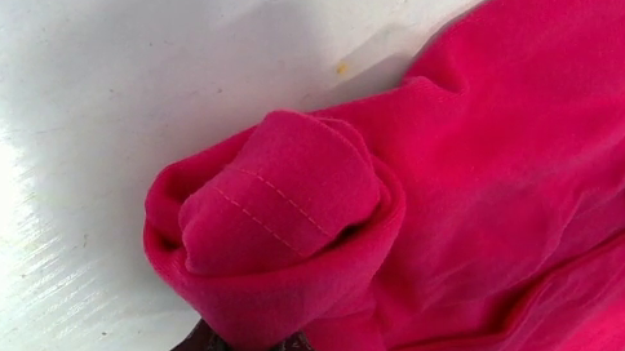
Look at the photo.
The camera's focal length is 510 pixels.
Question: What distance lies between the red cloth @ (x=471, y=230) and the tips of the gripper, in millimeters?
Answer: ~73 mm

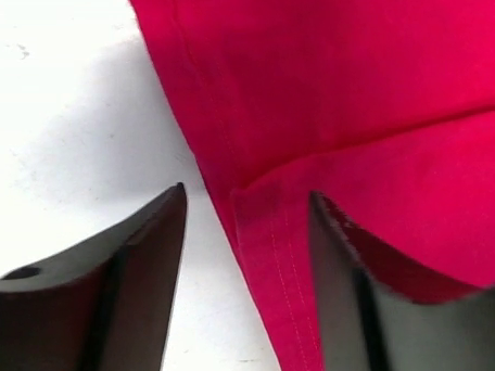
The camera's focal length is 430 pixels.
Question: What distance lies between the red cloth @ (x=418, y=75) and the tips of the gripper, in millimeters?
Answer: ~77 mm

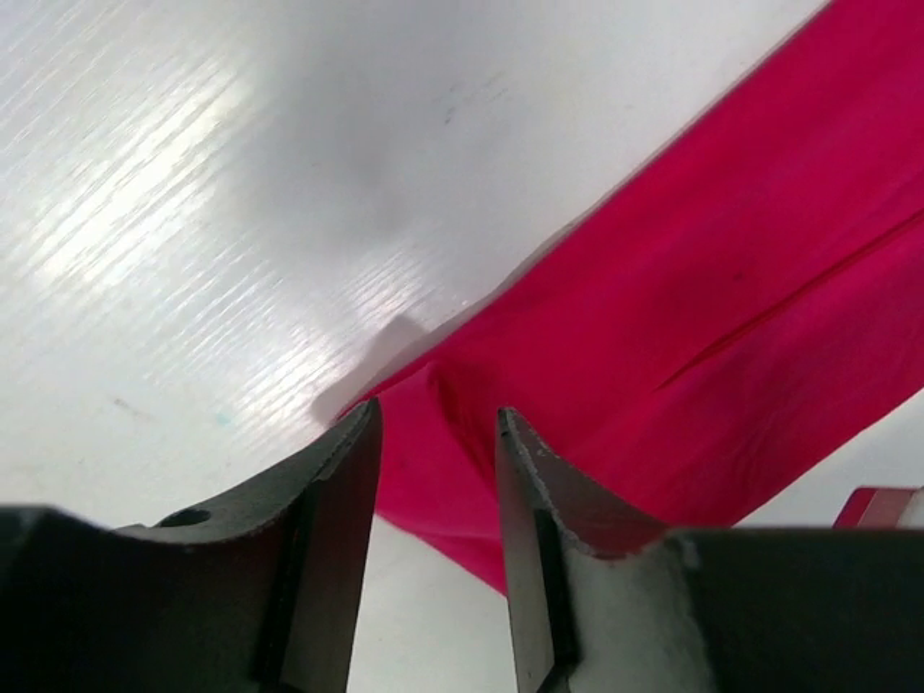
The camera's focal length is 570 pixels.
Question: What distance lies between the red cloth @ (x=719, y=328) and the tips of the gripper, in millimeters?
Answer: ~177 mm

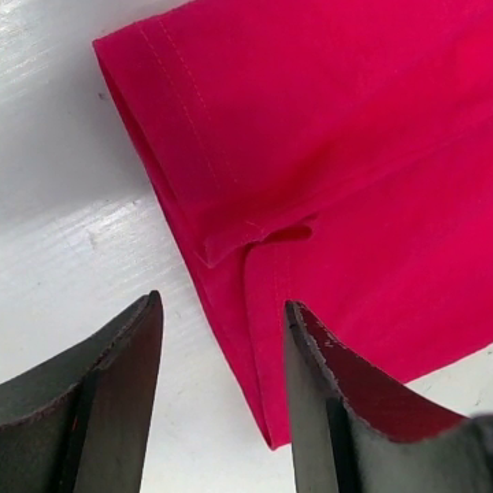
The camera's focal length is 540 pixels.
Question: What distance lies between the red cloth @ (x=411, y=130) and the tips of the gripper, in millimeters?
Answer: ~114 mm

